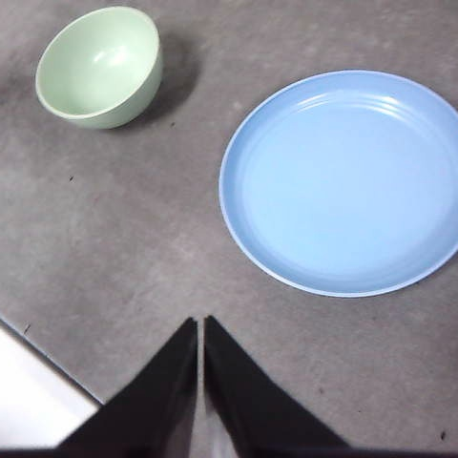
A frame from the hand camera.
gap between jaw tips and the plate at [352, 182] (cm)?
Answer: 28.3 cm.
